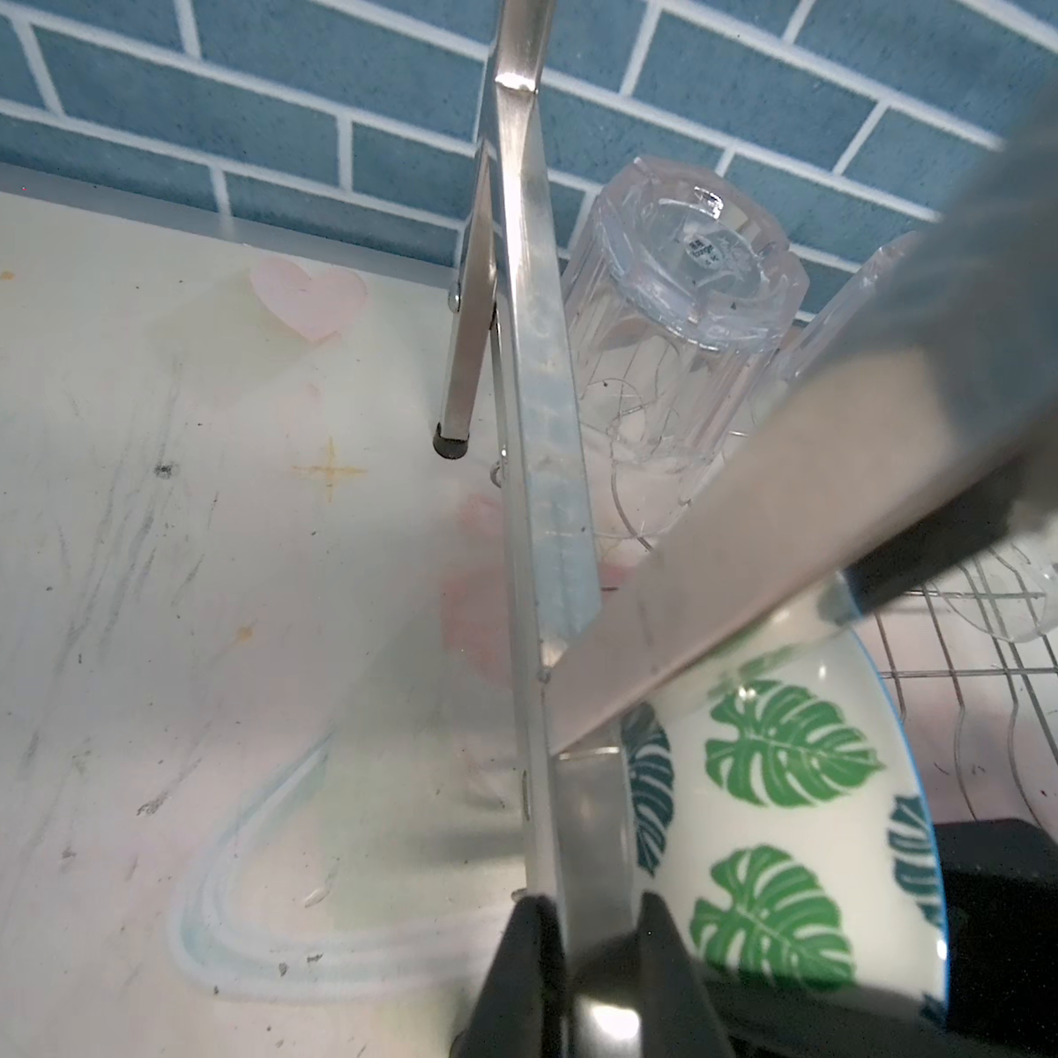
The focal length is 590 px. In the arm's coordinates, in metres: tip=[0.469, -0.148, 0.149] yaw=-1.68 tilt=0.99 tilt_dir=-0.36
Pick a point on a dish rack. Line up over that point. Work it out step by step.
Dish rack: pixel (540, 458)
Where the gripper would land: (580, 923)
Offset right in the image ≈ -0.016 m
Offset up in the image ≈ 0.061 m
Image right, in the arm's axes = (cos(yaw), sin(yaw)) = (cos(-1.68), sin(-1.68)) = (-0.109, -0.994)
Image up, in the arm's axes = (-sin(yaw), cos(yaw)) = (0.994, -0.109)
Move = offset right * image right + offset up * image up = -0.016 * (-0.109, -0.994) + 0.061 * (0.994, -0.109) = (0.062, 0.009) m
Target = tip + move = (0.469, -0.148) + (0.062, 0.009) = (0.531, -0.139) m
Distance to move = sqrt(0.062^2 + 0.009^2) = 0.063 m
Lined up before the move (within 0.02 m)? 0.063 >= 0.02, so no
